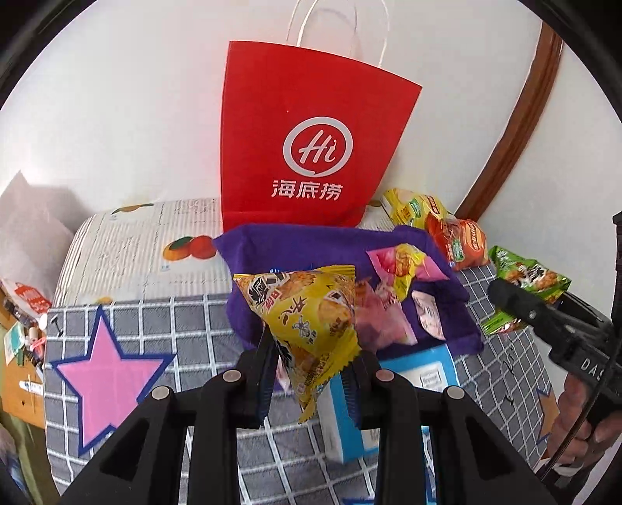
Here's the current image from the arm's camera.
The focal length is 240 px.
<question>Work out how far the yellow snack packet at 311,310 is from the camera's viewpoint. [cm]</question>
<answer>About 8.9 cm from the camera.</answer>
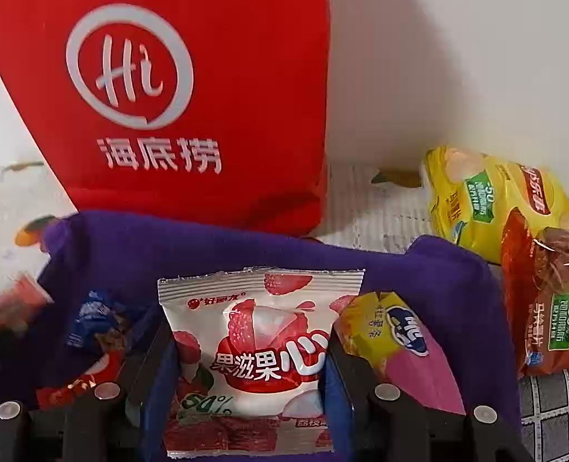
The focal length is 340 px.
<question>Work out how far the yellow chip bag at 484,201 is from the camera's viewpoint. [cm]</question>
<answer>About 23.6 cm from the camera.</answer>
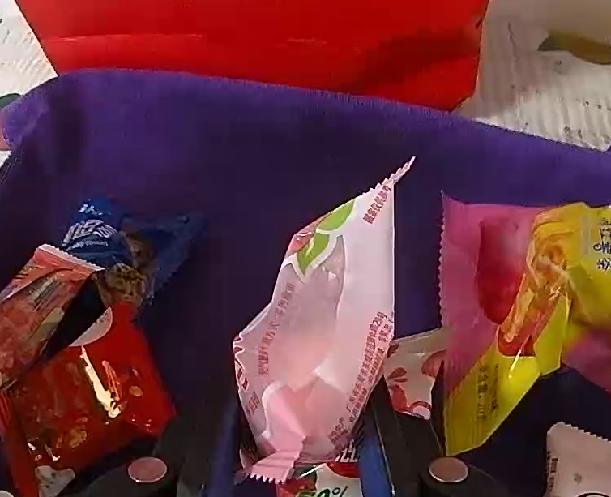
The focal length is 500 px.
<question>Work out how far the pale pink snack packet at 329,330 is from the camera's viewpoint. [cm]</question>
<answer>About 9.6 cm from the camera.</answer>
